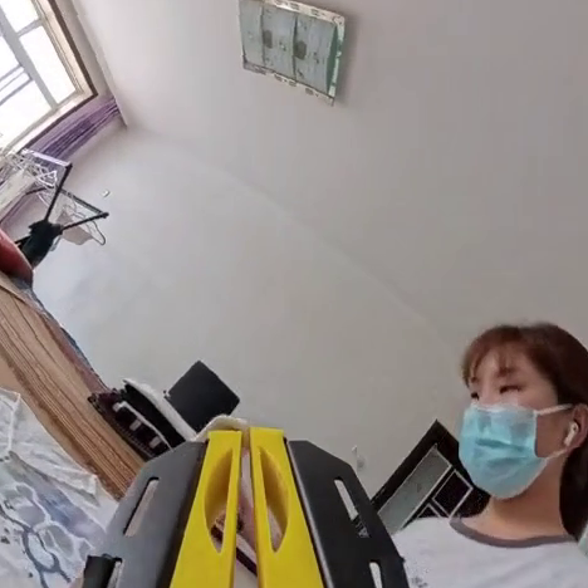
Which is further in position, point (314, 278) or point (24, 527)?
point (314, 278)

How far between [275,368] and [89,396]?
231.8 centimetres

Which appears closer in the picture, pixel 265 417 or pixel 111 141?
pixel 265 417

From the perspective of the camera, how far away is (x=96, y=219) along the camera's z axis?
3.175 metres

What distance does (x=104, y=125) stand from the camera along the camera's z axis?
432.5 centimetres

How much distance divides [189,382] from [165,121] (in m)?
3.331

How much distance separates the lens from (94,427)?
3.280 feet

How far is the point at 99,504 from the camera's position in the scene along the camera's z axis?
622mm

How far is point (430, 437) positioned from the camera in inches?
129.88

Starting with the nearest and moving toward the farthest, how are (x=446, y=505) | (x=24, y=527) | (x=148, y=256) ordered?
(x=24, y=527)
(x=446, y=505)
(x=148, y=256)

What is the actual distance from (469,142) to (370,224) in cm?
135.9

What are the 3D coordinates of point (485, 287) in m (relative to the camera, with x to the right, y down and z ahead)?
(1.832, -0.180, 3.292)

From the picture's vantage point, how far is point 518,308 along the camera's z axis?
10.407 feet

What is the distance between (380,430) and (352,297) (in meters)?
1.390

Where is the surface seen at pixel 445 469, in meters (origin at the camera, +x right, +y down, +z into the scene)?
(1.626, 1.657, 3.201)

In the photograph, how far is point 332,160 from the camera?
3472mm

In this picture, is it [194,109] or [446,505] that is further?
[194,109]

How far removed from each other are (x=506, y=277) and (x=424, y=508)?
7.746ft

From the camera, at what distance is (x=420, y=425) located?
10.891 feet

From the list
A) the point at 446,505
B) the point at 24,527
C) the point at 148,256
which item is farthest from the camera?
the point at 148,256

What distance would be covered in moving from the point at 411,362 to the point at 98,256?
3.574 meters

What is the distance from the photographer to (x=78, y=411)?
1003mm

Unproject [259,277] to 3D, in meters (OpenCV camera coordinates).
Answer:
(-0.355, -0.183, 3.794)
